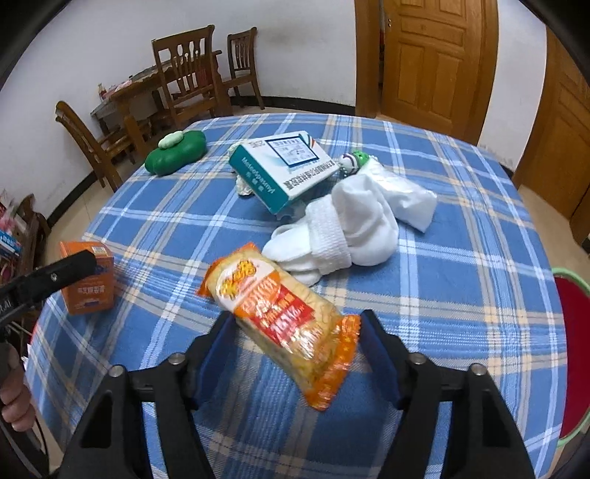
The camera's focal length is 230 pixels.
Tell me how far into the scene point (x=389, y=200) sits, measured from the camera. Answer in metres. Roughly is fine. 0.16 m
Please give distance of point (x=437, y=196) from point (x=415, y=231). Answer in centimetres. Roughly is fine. 6 cm
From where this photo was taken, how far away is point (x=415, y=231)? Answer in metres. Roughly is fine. 0.16 m
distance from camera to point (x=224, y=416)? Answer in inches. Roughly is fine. 4 in
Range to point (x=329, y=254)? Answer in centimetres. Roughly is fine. 12 cm
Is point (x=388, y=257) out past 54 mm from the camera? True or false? true
